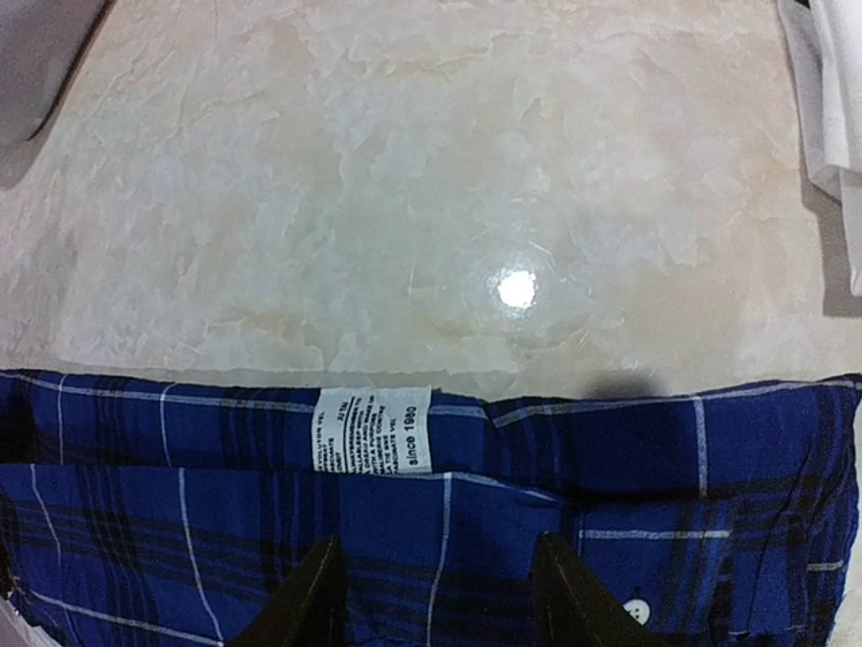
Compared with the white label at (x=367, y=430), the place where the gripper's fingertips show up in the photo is lower.
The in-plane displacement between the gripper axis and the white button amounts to 7.3 centimetres right and 5.9 centimetres down.
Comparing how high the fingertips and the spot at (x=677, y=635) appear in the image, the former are higher.
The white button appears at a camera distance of 13.0 centimetres.
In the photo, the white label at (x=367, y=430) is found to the left of the gripper.
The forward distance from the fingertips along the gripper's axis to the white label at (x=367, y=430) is 7.8 centimetres.
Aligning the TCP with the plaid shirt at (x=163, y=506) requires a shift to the left.
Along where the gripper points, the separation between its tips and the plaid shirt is 6.9 centimetres.
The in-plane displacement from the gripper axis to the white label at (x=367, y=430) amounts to 2.6 centimetres left and 2.4 centimetres down.
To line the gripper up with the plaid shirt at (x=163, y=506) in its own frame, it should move 13.2 centimetres left and 7.2 centimetres down.
